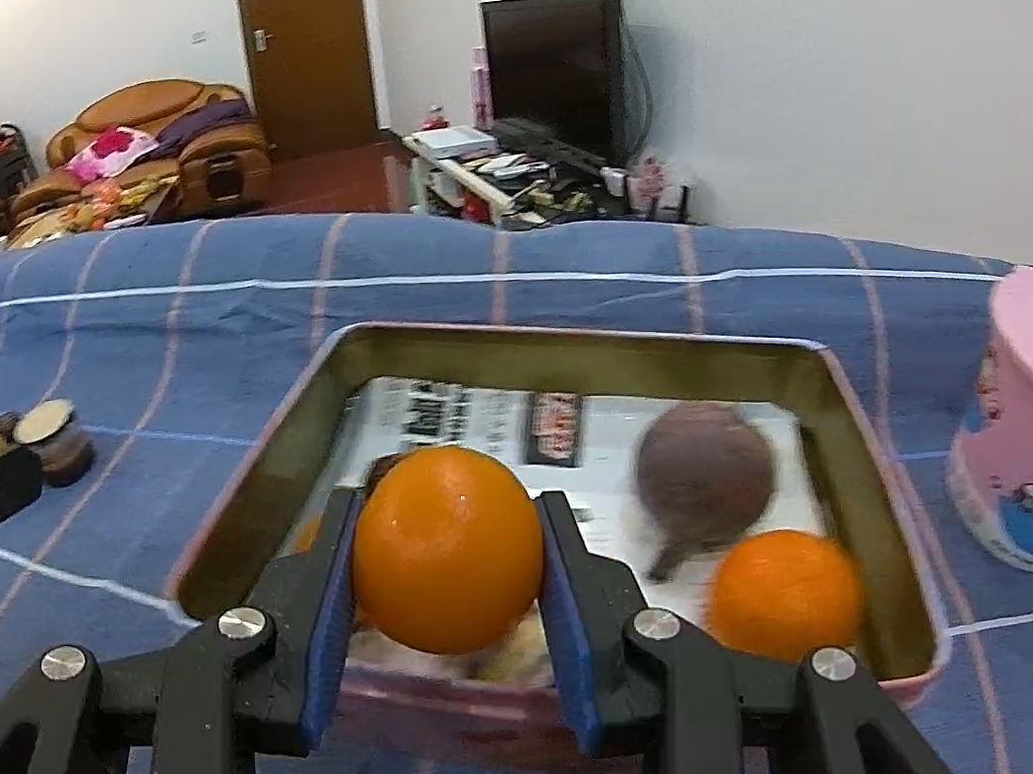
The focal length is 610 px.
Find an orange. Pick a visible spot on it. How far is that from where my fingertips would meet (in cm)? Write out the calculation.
Where the fingertips would meet: pixel (445, 519), depth ≈ 12.9 cm
Orange: pixel (448, 546), depth ≈ 9.6 cm
Ahead = object depth - fingertip depth = 9.6 - 12.9 = -3.3 cm
Right of the fingertips ≈ 0.0 cm
Down from the fingertips ≈ -0.5 cm
Distance = sqrt(ahead^2 + right^2 + down^2) = sqrt((-3.3)^2 + 0.0^2 + (-0.5)^2) = 3.3 cm
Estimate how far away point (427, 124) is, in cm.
233.1
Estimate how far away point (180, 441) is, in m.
0.269
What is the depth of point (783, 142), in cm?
104.9
